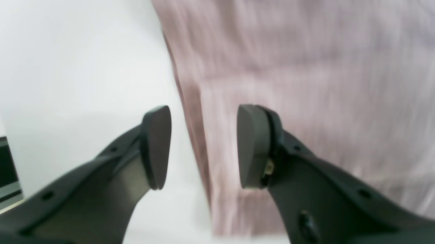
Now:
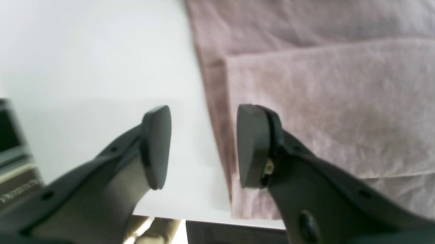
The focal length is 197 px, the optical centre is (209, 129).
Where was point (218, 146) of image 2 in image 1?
[198, 165]
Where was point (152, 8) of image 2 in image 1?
[137, 45]
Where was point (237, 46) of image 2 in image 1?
[209, 75]
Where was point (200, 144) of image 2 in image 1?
[181, 164]
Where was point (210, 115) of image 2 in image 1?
[189, 136]
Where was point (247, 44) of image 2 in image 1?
[218, 73]
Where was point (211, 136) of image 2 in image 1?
[191, 156]
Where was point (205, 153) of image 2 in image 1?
[186, 172]
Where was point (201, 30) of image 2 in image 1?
[179, 62]
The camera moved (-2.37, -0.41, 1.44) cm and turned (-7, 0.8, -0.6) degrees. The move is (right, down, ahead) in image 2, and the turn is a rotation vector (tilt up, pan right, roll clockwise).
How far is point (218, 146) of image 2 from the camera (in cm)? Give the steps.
Same point in image 1: (198, 165)
Lens distortion: small
Corrected for the turn = (198, 165) rotated by (7, -0.8, 0.6) degrees = (195, 140)
Shift in x = 195 - 218 = -23 px
Pixels from centre = 195 - 209 = -14 px
Depth = (focal length × move right - pixels from centre × move ahead) / shift = (197 × (-2.37) - (-14) × 1.44) / (-23) = (-466.89 - (-20.16)) / (-23) = -446.73 / (-23) = 19.4 cm
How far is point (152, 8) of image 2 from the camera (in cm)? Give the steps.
Same point in image 1: (137, 45)
Lens distortion: small
Corrected for the turn = (137, 45) rotated by (7, -0.8, 0.6) degrees = (130, 13)
Shift in x = 130 - 152 = -22 px
Pixels from centre = 130 - 209 = -79 px
Depth = (focal length × move right - pixels from centre × move ahead) / shift = (197 × (-2.37) - (-79) × 1.44) / (-22) = (-466.89 - (-113.76)) / (-22) = -353.13 / (-22) = 16.1 cm
